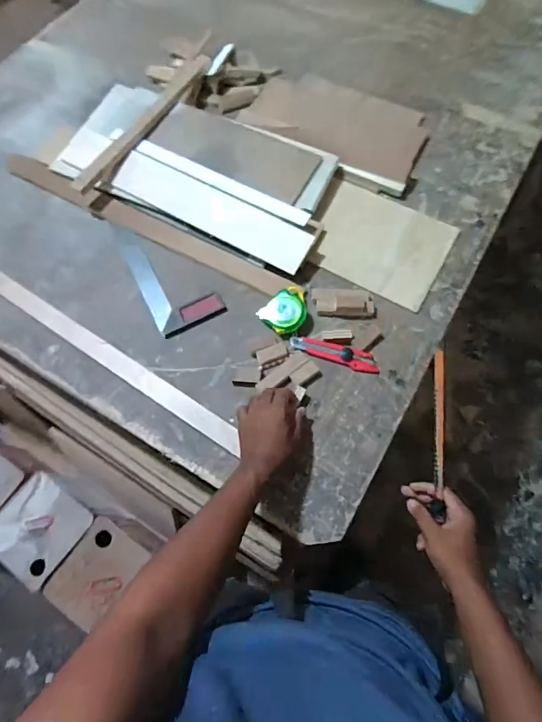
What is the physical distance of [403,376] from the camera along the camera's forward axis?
706 millimetres

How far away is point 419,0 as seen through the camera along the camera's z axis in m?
1.164

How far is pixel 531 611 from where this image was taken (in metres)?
1.351

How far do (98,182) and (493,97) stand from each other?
3.096ft

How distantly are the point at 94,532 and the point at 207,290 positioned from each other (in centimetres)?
84.6

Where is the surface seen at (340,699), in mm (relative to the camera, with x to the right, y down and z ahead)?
(48, 234, 284)

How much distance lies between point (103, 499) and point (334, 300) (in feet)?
3.451

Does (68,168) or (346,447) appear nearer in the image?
(346,447)

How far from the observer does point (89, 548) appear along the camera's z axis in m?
1.172

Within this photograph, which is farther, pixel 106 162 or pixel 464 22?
pixel 464 22

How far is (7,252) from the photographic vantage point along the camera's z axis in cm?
80.8

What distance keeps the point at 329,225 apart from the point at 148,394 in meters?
0.478

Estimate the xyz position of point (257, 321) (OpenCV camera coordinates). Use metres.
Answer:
(-0.024, -0.070, 0.730)

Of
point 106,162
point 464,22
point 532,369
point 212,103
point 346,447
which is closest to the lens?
point 346,447

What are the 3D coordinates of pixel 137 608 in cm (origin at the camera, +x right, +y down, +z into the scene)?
(-11.2, 20.7, 34.5)

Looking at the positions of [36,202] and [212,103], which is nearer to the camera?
[36,202]

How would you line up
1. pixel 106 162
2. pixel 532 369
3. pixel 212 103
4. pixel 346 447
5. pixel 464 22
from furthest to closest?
pixel 532 369 > pixel 464 22 > pixel 212 103 > pixel 106 162 > pixel 346 447

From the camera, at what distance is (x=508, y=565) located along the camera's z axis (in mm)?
1390

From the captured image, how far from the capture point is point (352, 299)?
2.428ft

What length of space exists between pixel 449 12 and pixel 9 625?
231.2cm

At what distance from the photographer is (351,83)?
102.1 cm

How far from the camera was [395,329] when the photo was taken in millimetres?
731

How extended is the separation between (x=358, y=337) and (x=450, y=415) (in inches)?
40.55
